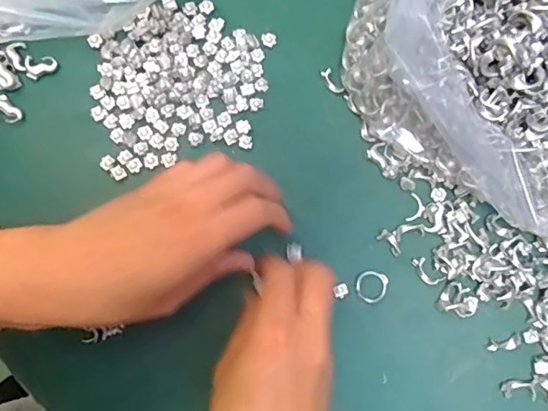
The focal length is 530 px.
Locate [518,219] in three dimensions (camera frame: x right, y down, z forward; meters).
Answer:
(0.156, 0.009, 0.339)

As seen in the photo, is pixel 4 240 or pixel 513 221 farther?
pixel 513 221

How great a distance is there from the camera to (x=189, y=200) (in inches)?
10.76

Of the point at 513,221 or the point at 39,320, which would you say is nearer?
the point at 39,320

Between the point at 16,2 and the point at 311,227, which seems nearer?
the point at 16,2

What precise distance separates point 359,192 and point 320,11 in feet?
0.425

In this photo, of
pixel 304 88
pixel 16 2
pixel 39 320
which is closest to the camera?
pixel 39 320

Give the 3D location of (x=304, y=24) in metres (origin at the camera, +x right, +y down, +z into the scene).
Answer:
(0.021, -0.125, 0.367)

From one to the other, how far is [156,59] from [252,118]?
0.241 feet

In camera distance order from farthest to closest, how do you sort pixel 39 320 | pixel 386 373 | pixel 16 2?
pixel 386 373
pixel 16 2
pixel 39 320

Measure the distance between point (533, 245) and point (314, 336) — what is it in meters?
0.166

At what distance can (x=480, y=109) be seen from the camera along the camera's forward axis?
0.302 meters

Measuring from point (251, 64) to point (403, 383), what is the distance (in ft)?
0.739

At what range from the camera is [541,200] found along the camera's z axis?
33.9 centimetres

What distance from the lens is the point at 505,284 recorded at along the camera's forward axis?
33.0 centimetres

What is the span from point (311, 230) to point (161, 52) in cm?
15.3

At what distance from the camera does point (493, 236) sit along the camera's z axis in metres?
0.339

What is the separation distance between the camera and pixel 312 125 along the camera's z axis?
356 mm

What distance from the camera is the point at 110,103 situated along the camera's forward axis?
35.1 cm

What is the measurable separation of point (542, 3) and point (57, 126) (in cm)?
29.7

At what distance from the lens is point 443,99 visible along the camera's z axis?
0.312 m

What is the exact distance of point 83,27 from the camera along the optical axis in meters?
0.302

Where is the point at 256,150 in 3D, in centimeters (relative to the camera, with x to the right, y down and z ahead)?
(-1.1, -3.6, 35.0)
